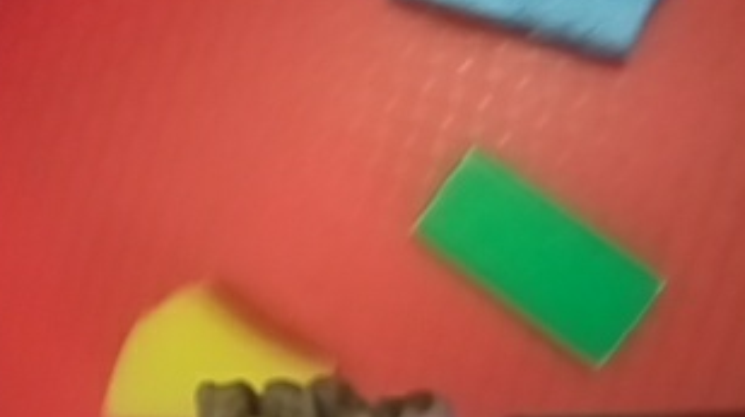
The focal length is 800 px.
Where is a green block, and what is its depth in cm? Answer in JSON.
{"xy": [509, 235], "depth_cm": 21.6}
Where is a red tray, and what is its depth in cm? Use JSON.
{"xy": [138, 83], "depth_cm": 25.0}
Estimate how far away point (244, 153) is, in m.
0.243
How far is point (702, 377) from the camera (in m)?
0.218
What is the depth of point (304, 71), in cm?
23.9
